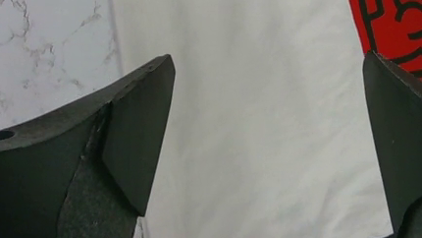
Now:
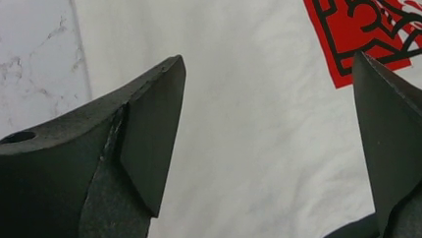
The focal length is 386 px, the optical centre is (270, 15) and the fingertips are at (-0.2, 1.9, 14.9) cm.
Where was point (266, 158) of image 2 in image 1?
[296, 167]
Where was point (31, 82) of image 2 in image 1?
[64, 71]
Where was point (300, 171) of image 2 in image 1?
[330, 183]
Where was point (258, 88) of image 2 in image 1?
[294, 93]
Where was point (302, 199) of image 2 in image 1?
[330, 212]
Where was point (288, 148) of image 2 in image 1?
[318, 159]
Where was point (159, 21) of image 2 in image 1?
[196, 15]
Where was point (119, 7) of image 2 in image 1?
out of view
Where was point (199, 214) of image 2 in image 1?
[225, 219]
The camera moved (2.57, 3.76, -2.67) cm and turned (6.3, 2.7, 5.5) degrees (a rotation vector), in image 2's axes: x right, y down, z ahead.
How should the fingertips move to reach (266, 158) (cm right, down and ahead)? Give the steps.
In image 1: (296, 167)
Lens distortion: small
Corrected for the turn = (296, 167) rotated by (-6.3, -2.7, -5.5) degrees = (296, 215)
Shift in y = 215 - 158 = 57 px
Pixels from centre = 215 - 15 = 200 px
Depth = (focal length * move down - pixels from centre * move ahead) / shift = (386 * 3.76 - 200 * (-2.67)) / 57 = (1451.36 - (-534)) / 57 = 1985.36 / 57 = 34.8 cm
Right of the camera = (x - centre x) * depth / focal length = (266 - 270) * 34.8 / 386 = -0.4 cm
Down from the camera = (y - centre y) * depth / focal length = (158 - 15) * 34.8 / 386 = 12.9 cm
Offset = (right, down, depth) - fingertips = (-0.4, 12.9, 34.8) - (-0.2, 1.9, 14.9) = (-0.2, 11.0, 19.9) cm
Would closing now pinch that exact spot? no
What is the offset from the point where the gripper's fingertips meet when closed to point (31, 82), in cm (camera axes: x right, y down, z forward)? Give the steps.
In image 1: (64, 71)
Lens distortion: small
Corrected for the turn = (64, 71) rotated by (-6.3, -2.7, -5.5) degrees = (43, 139)
Shift in y = 139 - 82 = 57 px
Pixels from centre = 139 - 15 = 124 px
Depth = (focal length * move down - pixels from centre * move ahead) / shift = (386 * 3.76 - 124 * (-2.67)) / 57 = (1451.36 - (-331.08)) / 57 = 1782.44 / 57 = 31.3 cm
Right of the camera ~ -19.6 cm
Down from the camera ~ 5.4 cm
Offset = (right, down, depth) - fingertips = (-19.6, 5.4, 31.3) - (-0.2, 1.9, 14.9) = (-19.4, 3.5, 16.4) cm
Would closing now pinch that exact spot? no
